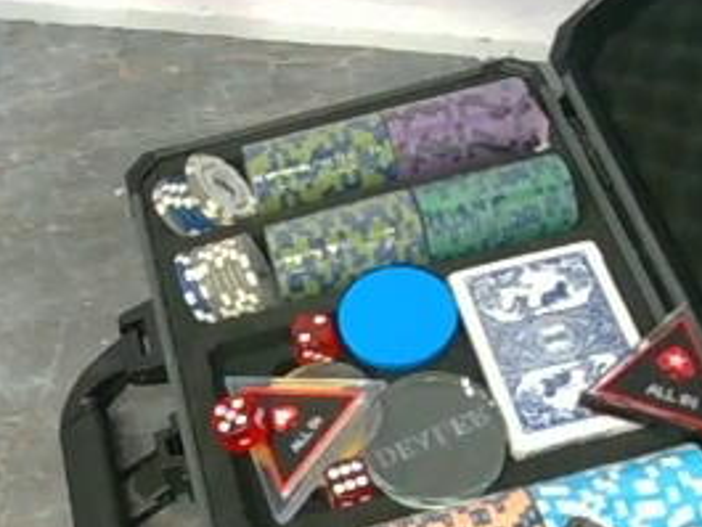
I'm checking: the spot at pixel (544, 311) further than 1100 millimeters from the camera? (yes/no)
no

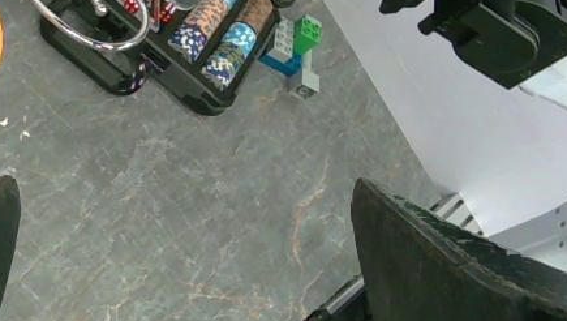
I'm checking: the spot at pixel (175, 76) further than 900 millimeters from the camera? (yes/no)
no

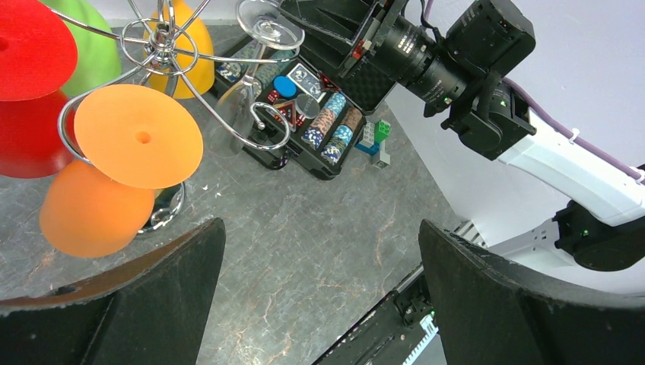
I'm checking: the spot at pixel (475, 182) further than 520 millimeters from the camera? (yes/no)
yes

